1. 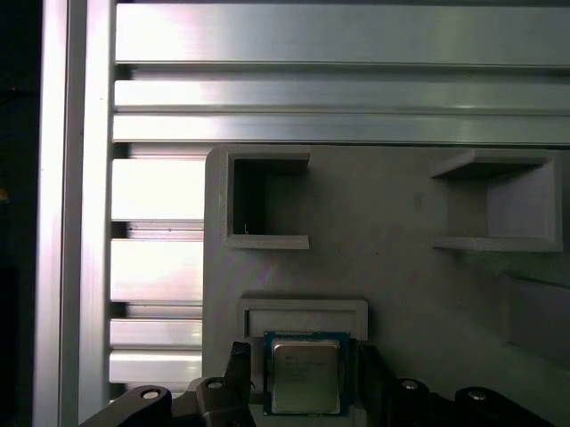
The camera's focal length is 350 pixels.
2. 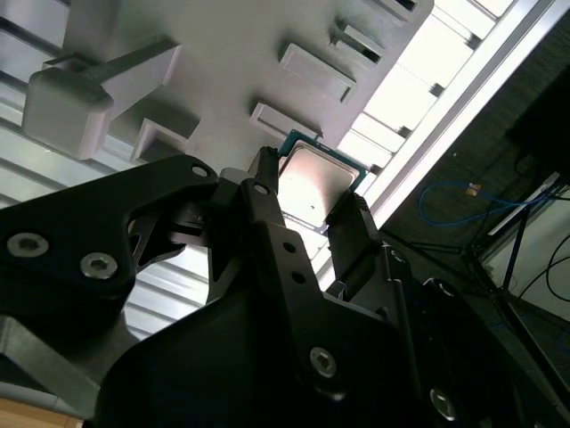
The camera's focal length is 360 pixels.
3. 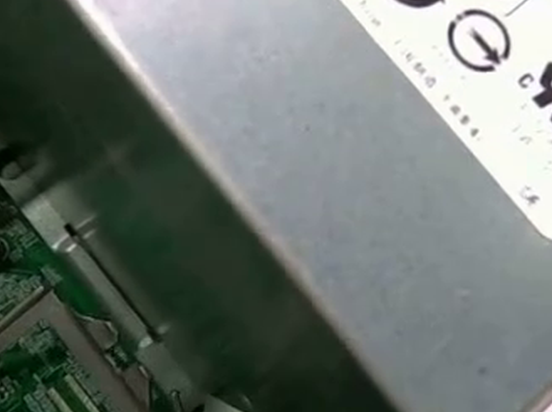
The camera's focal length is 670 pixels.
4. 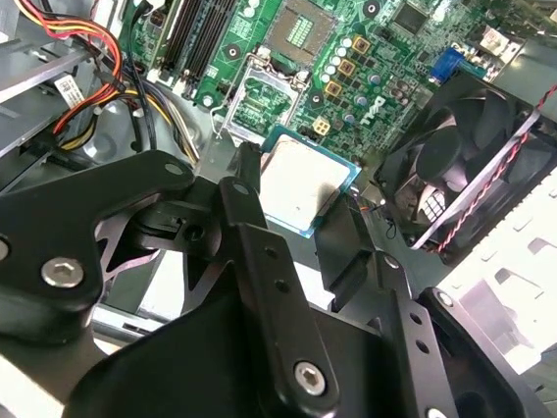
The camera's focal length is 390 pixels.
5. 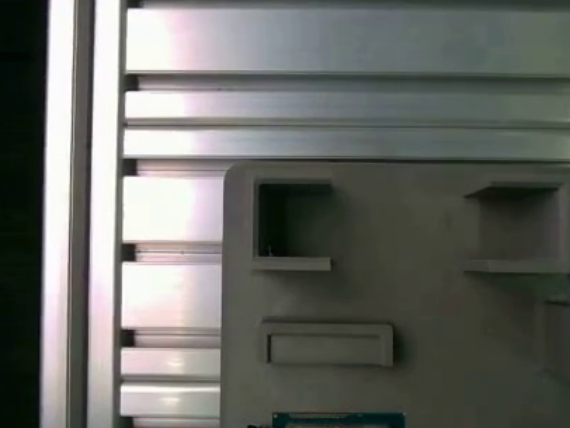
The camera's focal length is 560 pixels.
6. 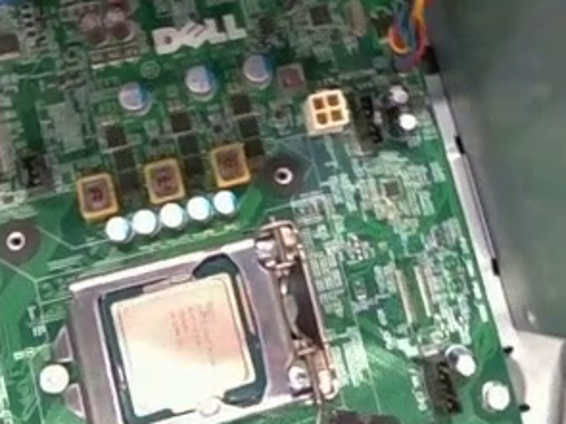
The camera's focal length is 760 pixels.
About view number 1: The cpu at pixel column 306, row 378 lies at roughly 15 cm from the camera.
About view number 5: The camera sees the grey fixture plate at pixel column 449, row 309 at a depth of 25 cm.
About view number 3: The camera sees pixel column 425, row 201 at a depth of 6 cm.
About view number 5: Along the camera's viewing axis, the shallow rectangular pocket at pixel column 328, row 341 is 24 cm out.
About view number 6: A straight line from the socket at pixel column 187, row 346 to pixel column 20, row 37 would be 10 cm long.
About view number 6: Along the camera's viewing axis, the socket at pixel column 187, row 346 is 21 cm out.
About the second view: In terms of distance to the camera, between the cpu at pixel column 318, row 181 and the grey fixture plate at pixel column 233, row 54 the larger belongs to the grey fixture plate.
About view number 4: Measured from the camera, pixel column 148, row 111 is 30 cm away.
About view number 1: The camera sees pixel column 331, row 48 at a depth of 18 cm.
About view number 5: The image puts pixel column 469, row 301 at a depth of 25 cm.
